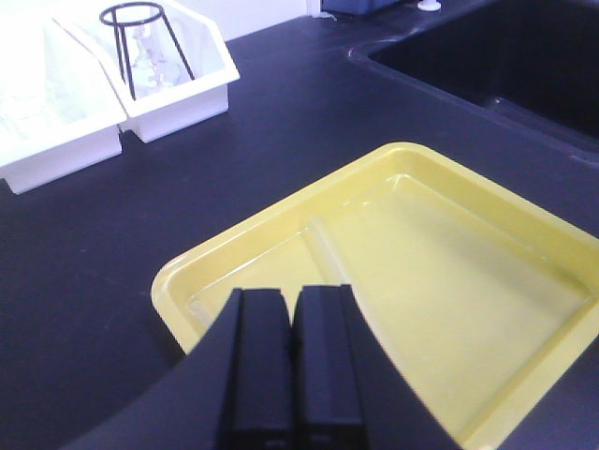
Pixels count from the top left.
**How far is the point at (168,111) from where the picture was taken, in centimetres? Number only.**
59.2

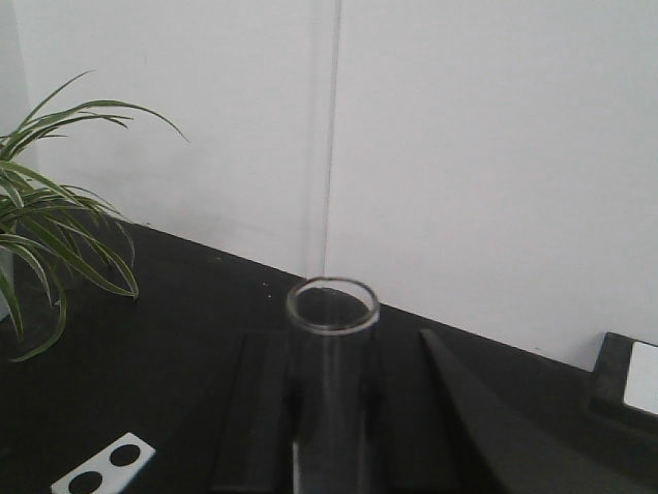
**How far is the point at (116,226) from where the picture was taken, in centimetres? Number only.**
104.6

